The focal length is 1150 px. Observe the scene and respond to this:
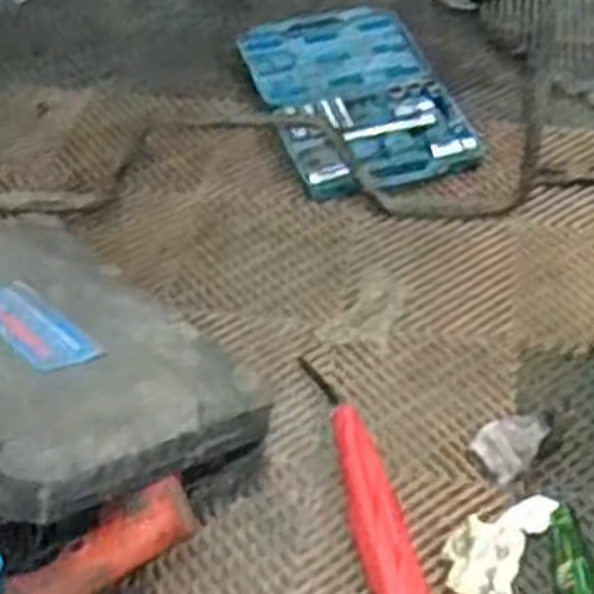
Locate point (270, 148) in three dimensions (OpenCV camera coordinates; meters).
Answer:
(-0.035, -0.194, 1.514)

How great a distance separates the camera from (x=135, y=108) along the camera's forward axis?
160.3 centimetres

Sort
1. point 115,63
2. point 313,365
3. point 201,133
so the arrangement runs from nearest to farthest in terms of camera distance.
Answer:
point 313,365 → point 201,133 → point 115,63

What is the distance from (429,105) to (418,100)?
23mm

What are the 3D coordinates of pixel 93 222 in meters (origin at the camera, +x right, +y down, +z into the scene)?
(-0.250, -0.091, 1.427)

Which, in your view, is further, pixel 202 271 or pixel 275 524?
pixel 202 271

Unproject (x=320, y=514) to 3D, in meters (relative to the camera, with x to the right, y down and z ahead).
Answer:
(0.023, 0.212, 1.122)

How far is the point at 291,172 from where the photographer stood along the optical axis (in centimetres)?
148.2

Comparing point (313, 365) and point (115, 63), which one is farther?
point (115, 63)

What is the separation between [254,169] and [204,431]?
0.55 meters

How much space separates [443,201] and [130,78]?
1.697ft

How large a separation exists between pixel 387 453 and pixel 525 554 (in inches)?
6.96

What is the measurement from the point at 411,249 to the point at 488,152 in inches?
8.48

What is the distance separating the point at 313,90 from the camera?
1.61 m

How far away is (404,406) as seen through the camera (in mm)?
1225

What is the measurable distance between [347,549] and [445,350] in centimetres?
28.7

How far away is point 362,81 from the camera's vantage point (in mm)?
1609

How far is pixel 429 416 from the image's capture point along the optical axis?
3.992 ft

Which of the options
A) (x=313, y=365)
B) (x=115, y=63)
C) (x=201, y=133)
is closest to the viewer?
(x=313, y=365)

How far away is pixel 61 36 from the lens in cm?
174.5

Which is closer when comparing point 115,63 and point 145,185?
point 145,185

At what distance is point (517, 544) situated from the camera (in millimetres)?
1082

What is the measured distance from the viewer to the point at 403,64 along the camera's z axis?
1.61 metres
